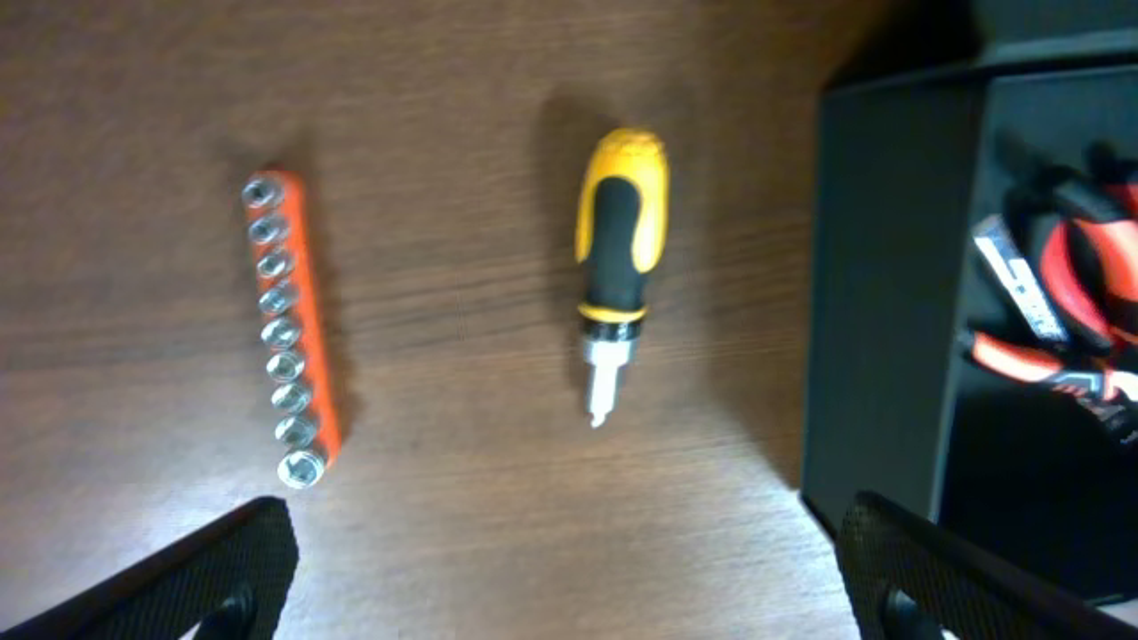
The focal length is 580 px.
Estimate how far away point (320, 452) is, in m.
0.231
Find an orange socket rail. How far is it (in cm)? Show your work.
Pixel: (306, 429)
Opposite edges: (272, 169), (313, 483)
Size in pixels = √((313 − 272)² + (483 − 169)²) = 317 px
Physical size ≈ 12.0 cm
Depth = focal length × physical size / size in pixels = 580 × 12.0 / 317 = 22.0 cm
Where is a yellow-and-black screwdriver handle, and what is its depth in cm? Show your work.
Pixel: (623, 212)
Opposite edges: (617, 323), (625, 128)
Size in pixels = √((625 − 617)² + (323 − 128)²) = 195 px
Physical size ≈ 6.8 cm
Depth = focal length × physical size / size in pixels = 580 × 6.8 / 195 = 20.2 cm
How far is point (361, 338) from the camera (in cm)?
23.3
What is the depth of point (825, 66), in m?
0.215
